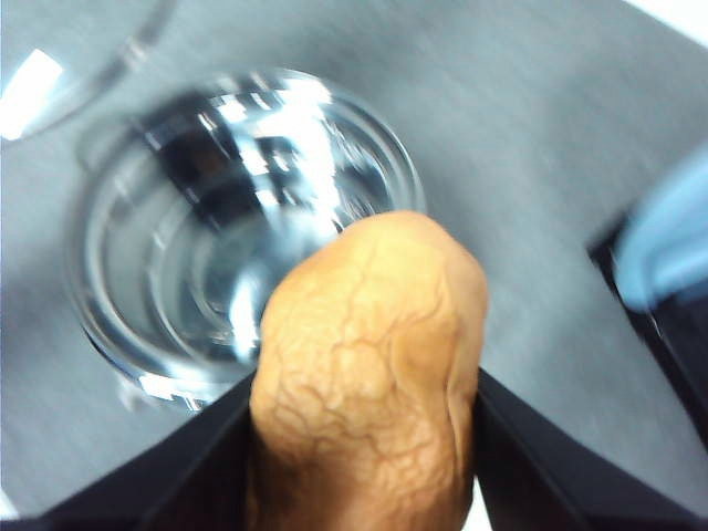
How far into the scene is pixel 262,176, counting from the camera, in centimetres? 44.0
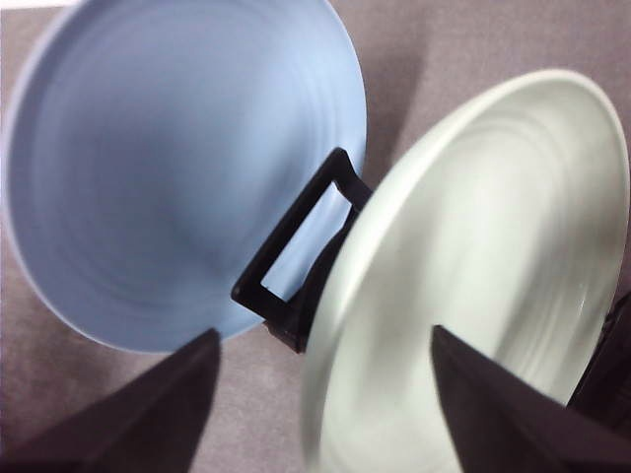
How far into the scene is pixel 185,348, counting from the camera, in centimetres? 11.1
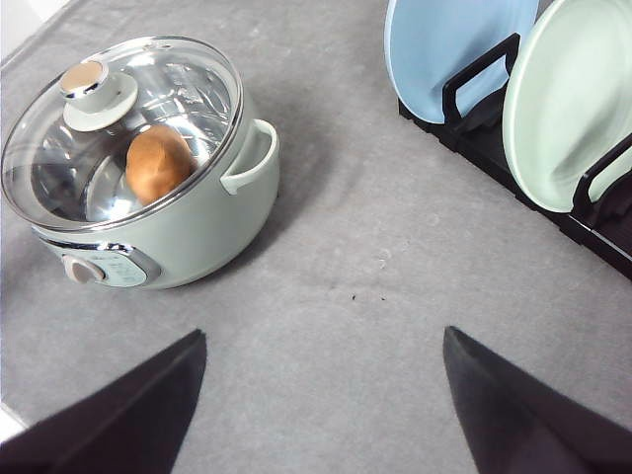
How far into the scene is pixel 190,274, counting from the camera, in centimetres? 44.1
